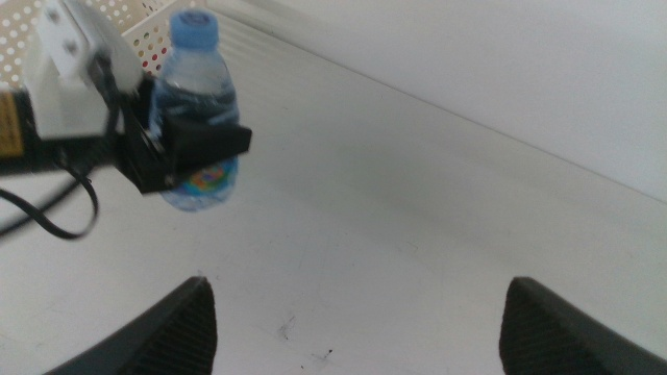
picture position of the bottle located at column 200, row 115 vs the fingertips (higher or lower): Higher
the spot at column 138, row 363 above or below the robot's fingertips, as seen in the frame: Below
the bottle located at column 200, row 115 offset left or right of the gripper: Left 9.8 centimeters
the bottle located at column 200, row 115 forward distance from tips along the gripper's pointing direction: 22.1 centimeters
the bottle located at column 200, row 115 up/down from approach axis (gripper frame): Up 0.8 centimeters
